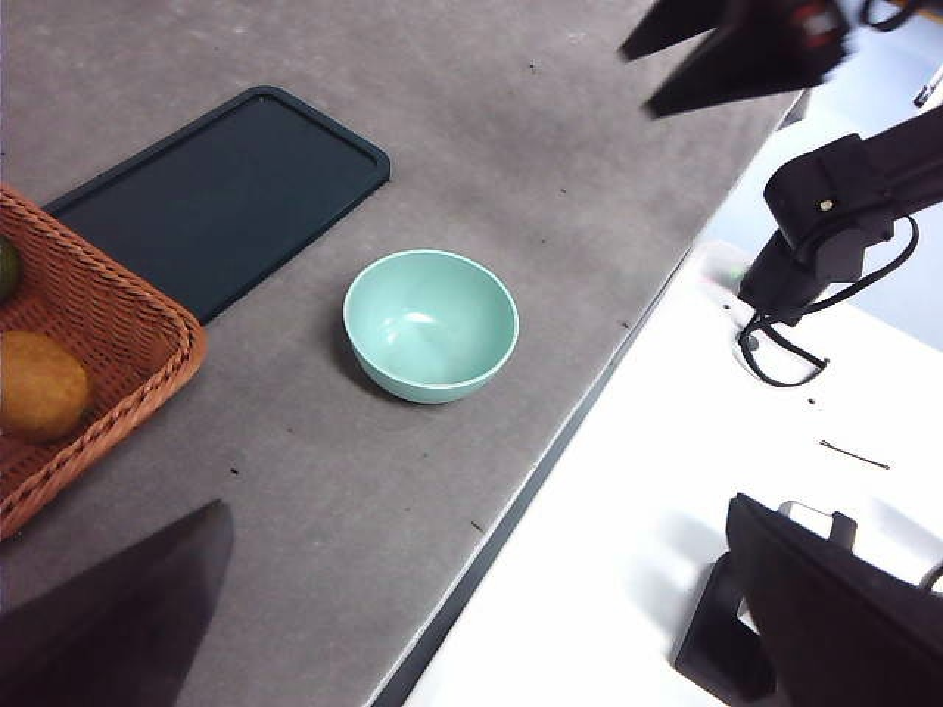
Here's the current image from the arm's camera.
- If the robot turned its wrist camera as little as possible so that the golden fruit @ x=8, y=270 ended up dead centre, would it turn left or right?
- Left
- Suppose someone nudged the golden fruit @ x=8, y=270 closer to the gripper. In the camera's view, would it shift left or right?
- Right
